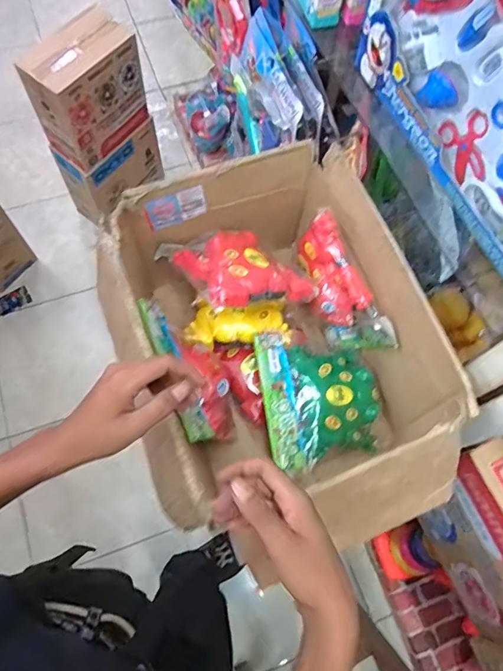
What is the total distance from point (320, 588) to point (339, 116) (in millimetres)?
769

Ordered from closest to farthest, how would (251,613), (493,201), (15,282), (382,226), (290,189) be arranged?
(493,201)
(382,226)
(290,189)
(251,613)
(15,282)

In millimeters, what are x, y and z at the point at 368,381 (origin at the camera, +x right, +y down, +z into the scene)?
(173, 68, 695)

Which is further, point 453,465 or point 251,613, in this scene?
point 251,613

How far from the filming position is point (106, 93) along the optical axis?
1.194 m

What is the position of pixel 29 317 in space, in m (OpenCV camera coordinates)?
(-0.700, -0.057, 1.483)

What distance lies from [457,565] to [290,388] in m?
0.416

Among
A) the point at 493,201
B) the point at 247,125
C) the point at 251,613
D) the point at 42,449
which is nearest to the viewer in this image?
the point at 42,449

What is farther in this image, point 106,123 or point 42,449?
point 106,123

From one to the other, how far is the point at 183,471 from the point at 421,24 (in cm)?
56.9

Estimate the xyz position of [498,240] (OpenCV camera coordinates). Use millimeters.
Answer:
(287, -110, 546)

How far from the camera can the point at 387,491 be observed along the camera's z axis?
521 mm

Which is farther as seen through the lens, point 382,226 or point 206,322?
point 206,322

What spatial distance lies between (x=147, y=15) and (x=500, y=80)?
188.3 centimetres

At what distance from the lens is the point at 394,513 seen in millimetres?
549

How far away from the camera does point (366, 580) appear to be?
1264mm

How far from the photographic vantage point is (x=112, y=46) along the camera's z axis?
114.2 cm

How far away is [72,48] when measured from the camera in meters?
1.116

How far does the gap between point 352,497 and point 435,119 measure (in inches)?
18.15

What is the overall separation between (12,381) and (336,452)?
1.141 meters

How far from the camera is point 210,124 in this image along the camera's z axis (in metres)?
1.541

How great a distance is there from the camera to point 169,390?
1.332 ft

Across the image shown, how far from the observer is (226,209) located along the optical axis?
694 mm
